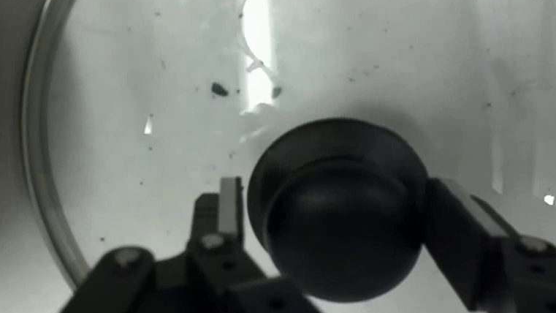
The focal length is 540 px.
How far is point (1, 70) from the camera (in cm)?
21.9
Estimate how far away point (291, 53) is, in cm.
20.0
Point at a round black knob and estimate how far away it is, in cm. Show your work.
Position in the image: (335, 197)
Edge pixels: (327, 299), (342, 119)
Apparent size = √((342 − 327)² + (299 − 119)²) = 181 px
Actual size ≈ 5.4 cm
Distance = focal length × actual size / apparent size = 540 × 5.4 / 181 = 16.1 cm
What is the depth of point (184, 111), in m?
0.214
